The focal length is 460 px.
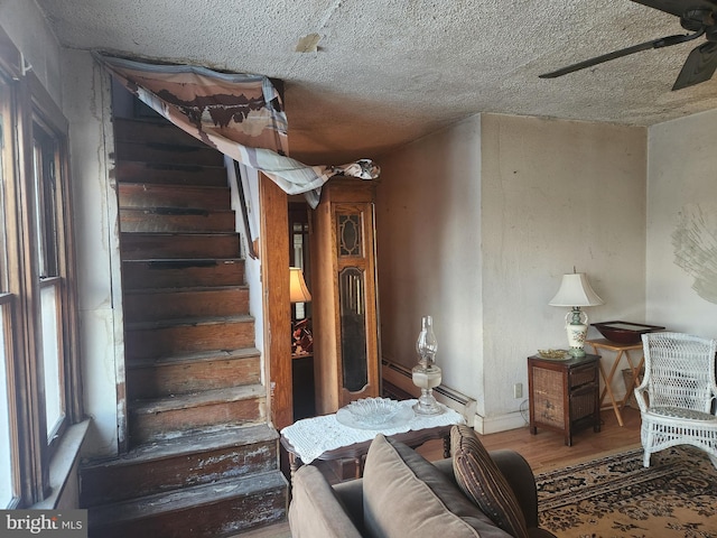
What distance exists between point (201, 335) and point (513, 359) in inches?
95.6

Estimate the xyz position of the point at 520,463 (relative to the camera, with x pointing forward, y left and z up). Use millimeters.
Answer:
(1794, -632, -759)

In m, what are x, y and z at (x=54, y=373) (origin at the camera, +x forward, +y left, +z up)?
(2.17, 1.43, -0.49)

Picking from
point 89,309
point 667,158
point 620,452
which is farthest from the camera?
point 667,158

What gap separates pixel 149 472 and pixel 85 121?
1.84 m

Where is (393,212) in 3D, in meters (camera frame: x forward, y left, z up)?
(4.95, -0.38, 0.61)

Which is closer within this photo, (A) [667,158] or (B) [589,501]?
(B) [589,501]

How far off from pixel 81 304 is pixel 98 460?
799 mm

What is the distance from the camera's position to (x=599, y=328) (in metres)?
3.86

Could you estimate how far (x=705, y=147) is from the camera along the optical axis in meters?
3.69

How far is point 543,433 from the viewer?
358 centimetres

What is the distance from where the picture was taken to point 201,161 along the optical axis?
4.15 metres

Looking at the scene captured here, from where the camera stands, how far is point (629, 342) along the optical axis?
368 centimetres

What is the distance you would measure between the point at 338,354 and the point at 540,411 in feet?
5.63

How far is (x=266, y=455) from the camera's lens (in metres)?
2.62

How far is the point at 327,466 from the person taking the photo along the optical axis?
3.01 metres

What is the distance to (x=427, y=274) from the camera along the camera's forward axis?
4391 millimetres

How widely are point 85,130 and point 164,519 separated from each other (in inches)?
78.3

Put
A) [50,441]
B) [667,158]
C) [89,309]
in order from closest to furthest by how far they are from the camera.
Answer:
1. [50,441]
2. [89,309]
3. [667,158]

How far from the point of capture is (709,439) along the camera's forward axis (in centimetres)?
280

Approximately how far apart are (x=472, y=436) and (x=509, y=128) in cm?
279

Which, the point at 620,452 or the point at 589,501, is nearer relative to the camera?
the point at 589,501
